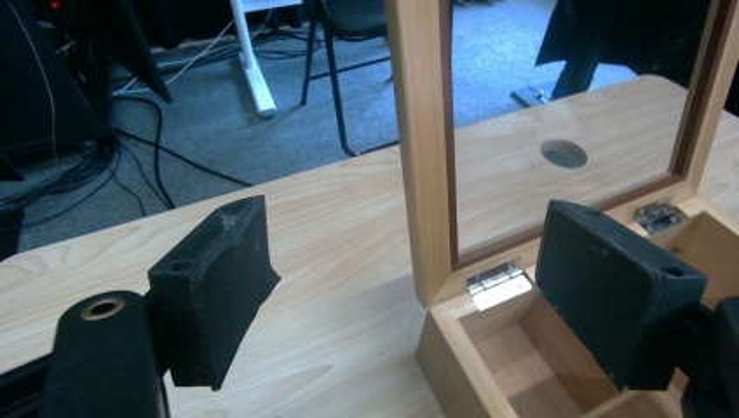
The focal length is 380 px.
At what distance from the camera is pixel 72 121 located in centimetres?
115.9

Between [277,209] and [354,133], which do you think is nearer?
[277,209]

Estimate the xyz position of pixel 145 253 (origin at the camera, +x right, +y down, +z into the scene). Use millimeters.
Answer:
(-193, 38, 324)

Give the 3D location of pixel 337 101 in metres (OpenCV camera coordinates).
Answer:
(-0.097, -0.323, 1.136)

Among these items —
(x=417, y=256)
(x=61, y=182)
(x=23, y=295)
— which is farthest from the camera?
(x=61, y=182)

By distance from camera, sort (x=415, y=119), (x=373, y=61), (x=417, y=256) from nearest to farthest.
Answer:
(x=415, y=119), (x=417, y=256), (x=373, y=61)

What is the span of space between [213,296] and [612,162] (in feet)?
0.866

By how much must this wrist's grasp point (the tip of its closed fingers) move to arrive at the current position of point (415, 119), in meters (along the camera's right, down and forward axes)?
(0.011, -0.047, 0.054)

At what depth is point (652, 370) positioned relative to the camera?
7.0 cm

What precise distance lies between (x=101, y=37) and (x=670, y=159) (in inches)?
71.22

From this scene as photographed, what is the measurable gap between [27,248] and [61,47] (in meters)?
0.682

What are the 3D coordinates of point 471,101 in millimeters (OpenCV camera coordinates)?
(53, -56, 195)

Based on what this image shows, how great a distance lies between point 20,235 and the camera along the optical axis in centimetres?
106.7

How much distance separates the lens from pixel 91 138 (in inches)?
48.29

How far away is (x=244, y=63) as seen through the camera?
1599 millimetres

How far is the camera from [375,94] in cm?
153.0

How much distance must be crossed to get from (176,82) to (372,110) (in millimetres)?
851

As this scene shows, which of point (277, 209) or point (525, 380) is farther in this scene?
point (277, 209)

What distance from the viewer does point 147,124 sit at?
4.613 feet

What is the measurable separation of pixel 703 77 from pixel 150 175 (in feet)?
4.473

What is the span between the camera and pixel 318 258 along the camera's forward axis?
322 millimetres

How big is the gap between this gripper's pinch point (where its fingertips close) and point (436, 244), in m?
0.091

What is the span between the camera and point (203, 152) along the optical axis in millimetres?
1308

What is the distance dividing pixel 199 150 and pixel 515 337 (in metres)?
1.287

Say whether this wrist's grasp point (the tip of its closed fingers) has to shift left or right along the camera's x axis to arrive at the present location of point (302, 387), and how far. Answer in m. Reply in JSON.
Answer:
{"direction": "left", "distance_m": 0.055}

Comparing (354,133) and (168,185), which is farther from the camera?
(354,133)

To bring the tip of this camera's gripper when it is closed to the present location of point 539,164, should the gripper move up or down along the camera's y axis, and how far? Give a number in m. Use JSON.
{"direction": "up", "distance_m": 0.035}
